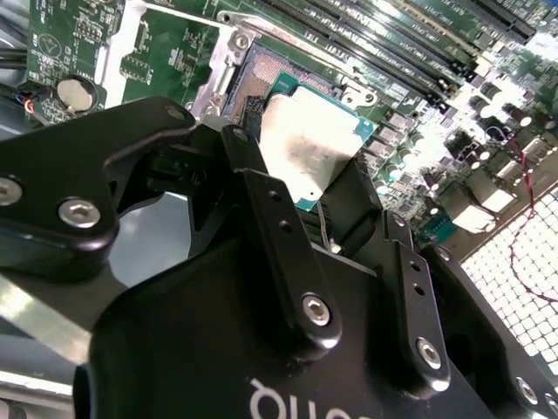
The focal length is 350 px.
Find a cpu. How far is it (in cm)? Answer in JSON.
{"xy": [301, 148], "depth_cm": 15.2}
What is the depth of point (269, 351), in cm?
6.4
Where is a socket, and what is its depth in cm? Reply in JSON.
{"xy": [262, 83], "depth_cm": 20.3}
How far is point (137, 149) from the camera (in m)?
0.087
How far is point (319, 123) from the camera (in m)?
0.145
